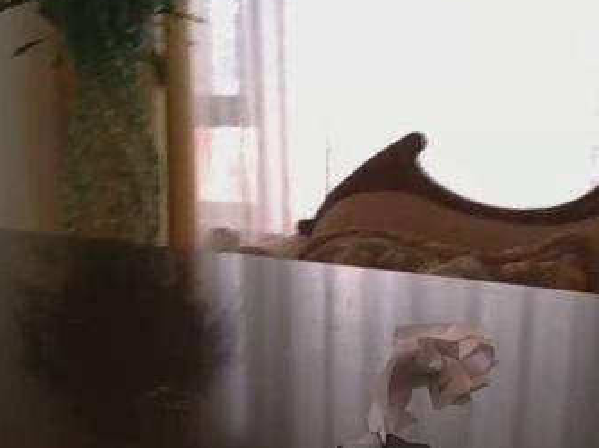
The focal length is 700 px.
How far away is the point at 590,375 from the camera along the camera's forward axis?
370mm

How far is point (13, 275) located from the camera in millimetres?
607

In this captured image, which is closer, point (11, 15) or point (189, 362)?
point (189, 362)

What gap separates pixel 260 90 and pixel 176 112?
1.150 feet

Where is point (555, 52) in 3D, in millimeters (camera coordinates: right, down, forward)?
(817, -544, 2234)

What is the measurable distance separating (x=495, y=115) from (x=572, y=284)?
100.0 cm

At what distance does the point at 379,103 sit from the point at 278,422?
2294 millimetres

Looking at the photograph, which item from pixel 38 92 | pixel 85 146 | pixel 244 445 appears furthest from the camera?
pixel 38 92

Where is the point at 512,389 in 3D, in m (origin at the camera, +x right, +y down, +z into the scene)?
(0.111, 0.086, 0.351)

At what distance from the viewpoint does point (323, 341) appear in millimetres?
424

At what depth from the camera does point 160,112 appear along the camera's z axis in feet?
9.273

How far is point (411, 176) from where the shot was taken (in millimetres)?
1890

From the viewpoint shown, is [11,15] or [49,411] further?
[11,15]

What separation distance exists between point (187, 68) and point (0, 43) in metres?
0.696

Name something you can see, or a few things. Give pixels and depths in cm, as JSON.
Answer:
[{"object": "tabletop", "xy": [52, 379], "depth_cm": 37.0}]

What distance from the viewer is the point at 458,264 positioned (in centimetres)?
157.0

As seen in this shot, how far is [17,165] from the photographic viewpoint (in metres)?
2.881

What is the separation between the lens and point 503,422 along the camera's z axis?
1.031ft
